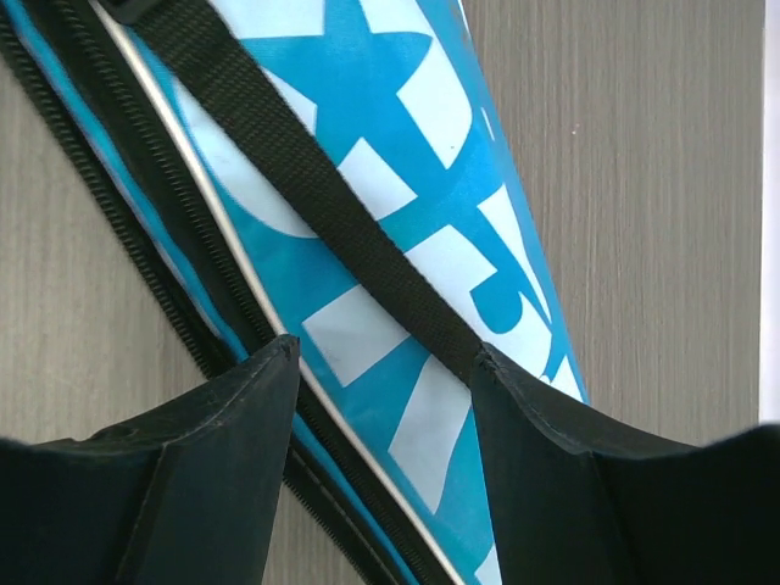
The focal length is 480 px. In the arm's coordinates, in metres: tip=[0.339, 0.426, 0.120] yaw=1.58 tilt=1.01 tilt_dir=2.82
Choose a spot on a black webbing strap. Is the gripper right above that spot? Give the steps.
Black webbing strap: pixel (188, 35)
Where the gripper would land: (368, 347)
Error right in the picture ≈ -0.059 m
Error up in the picture ≈ 0.079 m
Picture right, in the arm's axes = (cos(yaw), sin(yaw)) = (cos(1.58), sin(1.58)) = (-0.009, 1.000)
Picture up, in the arm's axes = (-sin(yaw), cos(yaw)) = (-1.000, -0.009)
Move = error right × picture right + error up × picture up = -0.059 × (-0.009, 1.000) + 0.079 × (-1.000, -0.009) = (-0.078, -0.060) m
New position = tip + move = (0.339, 0.426) + (-0.078, -0.060) = (0.261, 0.366) m
Length of the move = √((-0.078)² + (-0.060)²) = 0.098 m
Lined up (within 0.02 m)? 0.098 ≥ 0.02, so no
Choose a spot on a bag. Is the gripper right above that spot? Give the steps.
Bag: pixel (296, 165)
Where the gripper would land: (368, 347)
Error right in the picture ≈ -0.030 m
Error up in the picture ≈ 0.053 m
Picture right, in the arm's axes = (cos(yaw), sin(yaw)) = (cos(1.58), sin(1.58)) = (-0.009, 1.000)
Picture up, in the arm's axes = (-sin(yaw), cos(yaw)) = (-1.000, -0.009)
Move = error right × picture right + error up × picture up = -0.030 × (-0.009, 1.000) + 0.053 × (-1.000, -0.009) = (-0.053, -0.030) m
New position = tip + move = (0.339, 0.426) + (-0.053, -0.030) = (0.286, 0.396) m
Length of the move = √((-0.053)² + (-0.030)²) = 0.061 m
Lined up (within 0.02 m)? 0.061 ≥ 0.02, so no
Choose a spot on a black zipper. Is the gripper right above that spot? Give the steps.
Black zipper: pixel (106, 84)
Where the gripper would land: (368, 347)
Error right in the picture ≈ -0.077 m
Error up in the picture ≈ 0.067 m
Picture right, in the arm's axes = (cos(yaw), sin(yaw)) = (cos(1.58), sin(1.58)) = (-0.009, 1.000)
Picture up, in the arm's axes = (-sin(yaw), cos(yaw)) = (-1.000, -0.009)
Move = error right × picture right + error up × picture up = -0.077 × (-0.009, 1.000) + 0.067 × (-1.000, -0.009) = (-0.066, -0.078) m
New position = tip + move = (0.339, 0.426) + (-0.066, -0.078) = (0.273, 0.348) m
Length of the move = √((-0.066)² + (-0.078)²) = 0.102 m
Lined up (within 0.02 m)? 0.102 ≥ 0.02, so no
